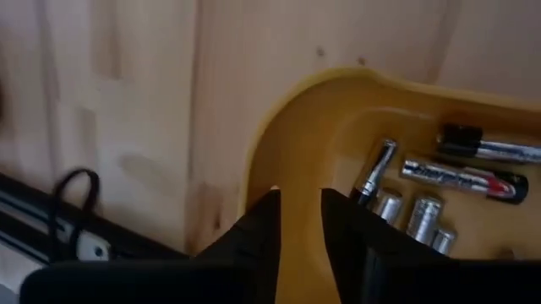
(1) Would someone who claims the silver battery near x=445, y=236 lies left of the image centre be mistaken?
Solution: yes
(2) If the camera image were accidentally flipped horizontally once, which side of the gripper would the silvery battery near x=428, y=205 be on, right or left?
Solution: left
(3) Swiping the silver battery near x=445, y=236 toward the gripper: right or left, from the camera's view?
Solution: left
